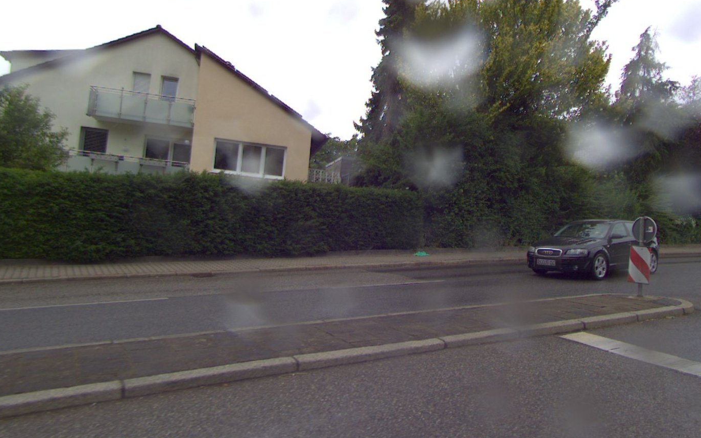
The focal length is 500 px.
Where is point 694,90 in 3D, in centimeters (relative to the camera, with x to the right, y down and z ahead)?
(1969, -711, 2859)

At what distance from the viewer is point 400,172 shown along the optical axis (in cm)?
1808

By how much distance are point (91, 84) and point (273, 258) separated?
14.8 metres

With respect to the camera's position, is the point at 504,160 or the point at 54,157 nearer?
the point at 54,157

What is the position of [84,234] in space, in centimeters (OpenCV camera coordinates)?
(-652, 35, 1235)

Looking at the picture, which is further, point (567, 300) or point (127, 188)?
point (127, 188)

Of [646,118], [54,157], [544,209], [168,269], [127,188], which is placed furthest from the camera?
[646,118]

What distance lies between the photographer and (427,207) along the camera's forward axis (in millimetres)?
18434

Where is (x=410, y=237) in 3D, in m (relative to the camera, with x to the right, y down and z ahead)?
(2.10, 0.60, 17.44)

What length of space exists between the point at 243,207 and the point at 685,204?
82.6ft

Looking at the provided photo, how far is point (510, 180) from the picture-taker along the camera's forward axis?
19890 millimetres

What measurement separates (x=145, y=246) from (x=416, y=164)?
951 cm

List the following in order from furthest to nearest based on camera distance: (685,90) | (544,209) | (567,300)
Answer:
(685,90) > (544,209) > (567,300)

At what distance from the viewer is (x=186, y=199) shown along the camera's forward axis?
13.6m

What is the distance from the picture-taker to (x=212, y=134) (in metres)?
22.6

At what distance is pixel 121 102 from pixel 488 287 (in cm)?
1863

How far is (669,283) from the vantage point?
8.16 meters

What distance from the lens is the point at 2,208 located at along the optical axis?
37.9 ft

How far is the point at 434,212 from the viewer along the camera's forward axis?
18460mm

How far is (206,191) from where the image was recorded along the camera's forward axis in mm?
13679

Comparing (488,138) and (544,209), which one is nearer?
(488,138)

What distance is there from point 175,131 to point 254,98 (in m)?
4.14

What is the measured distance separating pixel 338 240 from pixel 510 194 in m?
8.27
